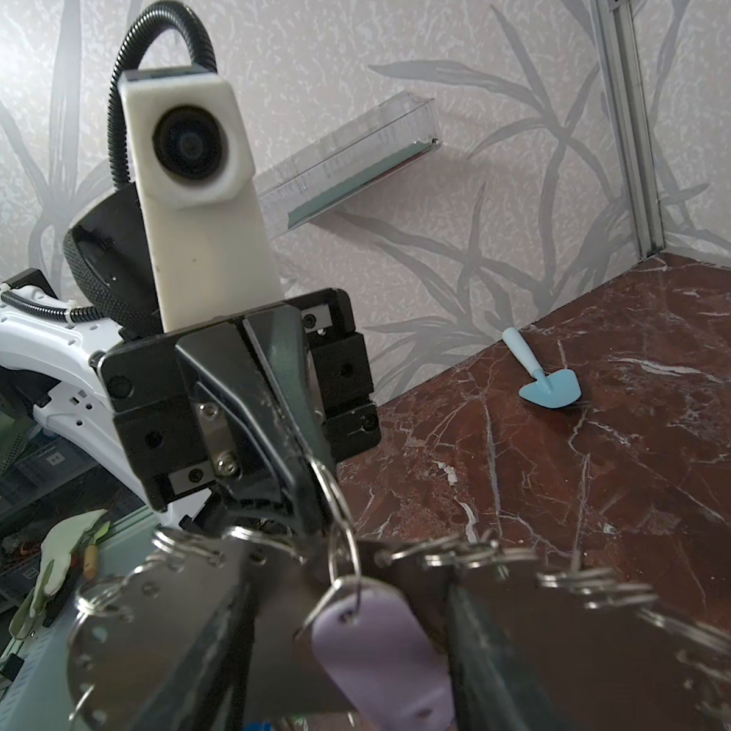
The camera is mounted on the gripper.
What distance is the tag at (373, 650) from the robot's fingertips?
Something like 1.2 centimetres.

